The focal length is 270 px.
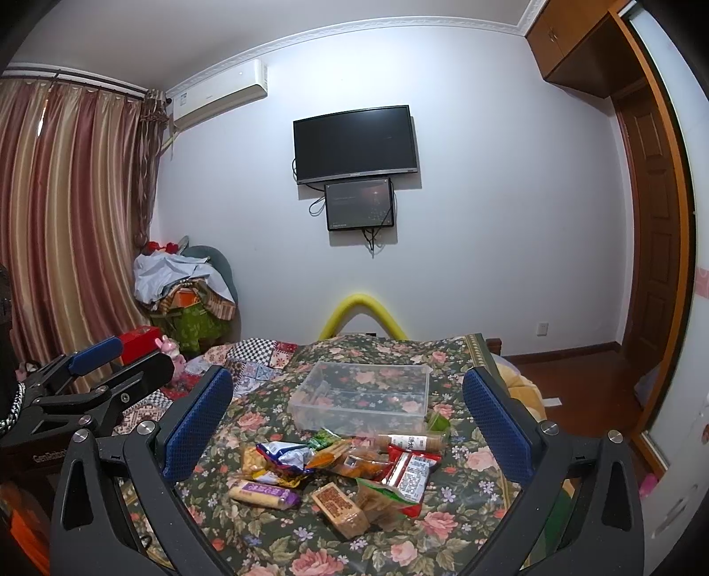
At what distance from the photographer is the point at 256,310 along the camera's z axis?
1905mm

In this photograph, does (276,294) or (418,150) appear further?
(276,294)

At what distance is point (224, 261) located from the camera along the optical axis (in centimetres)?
180.5

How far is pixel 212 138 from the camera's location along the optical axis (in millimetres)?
1671

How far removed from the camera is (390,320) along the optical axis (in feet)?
5.61

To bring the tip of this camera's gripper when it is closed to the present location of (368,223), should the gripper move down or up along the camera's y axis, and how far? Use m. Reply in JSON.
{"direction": "up", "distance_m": 0.438}

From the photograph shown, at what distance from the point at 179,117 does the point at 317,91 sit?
115.3 cm

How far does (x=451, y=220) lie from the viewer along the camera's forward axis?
4.945ft

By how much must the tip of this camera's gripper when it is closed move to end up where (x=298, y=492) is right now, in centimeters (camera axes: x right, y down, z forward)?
(-7.6, 27.3, 21.3)

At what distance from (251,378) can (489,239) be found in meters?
1.51

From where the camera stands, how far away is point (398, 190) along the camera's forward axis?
152.8 centimetres

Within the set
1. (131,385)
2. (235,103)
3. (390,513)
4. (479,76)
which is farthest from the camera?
(235,103)

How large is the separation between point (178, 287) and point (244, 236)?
58.5 centimetres

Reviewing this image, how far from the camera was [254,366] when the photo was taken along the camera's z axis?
112.7cm

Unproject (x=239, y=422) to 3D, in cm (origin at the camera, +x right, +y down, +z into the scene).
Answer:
(-23.5, 28.2, 52.4)

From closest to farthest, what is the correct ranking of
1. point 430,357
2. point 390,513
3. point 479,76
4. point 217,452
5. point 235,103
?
1. point 390,513
2. point 217,452
3. point 430,357
4. point 479,76
5. point 235,103

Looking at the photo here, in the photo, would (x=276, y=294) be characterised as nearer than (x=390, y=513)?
No

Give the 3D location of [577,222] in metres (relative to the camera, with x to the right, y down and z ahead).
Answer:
(1.555, -0.483, 1.306)

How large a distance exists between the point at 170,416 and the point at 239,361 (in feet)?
3.88

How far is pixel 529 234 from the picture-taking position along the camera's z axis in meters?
1.42

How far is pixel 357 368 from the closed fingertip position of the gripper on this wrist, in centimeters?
48.7

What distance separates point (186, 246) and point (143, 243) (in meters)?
0.39

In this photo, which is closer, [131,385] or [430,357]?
[131,385]

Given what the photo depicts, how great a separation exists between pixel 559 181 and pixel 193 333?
2.57m

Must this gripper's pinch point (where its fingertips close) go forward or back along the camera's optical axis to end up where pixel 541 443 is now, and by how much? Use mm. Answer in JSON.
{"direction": "back", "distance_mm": 72}

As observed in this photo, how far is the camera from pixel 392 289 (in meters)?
1.68

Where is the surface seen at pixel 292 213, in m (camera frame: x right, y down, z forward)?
(-0.345, -0.516, 1.691)
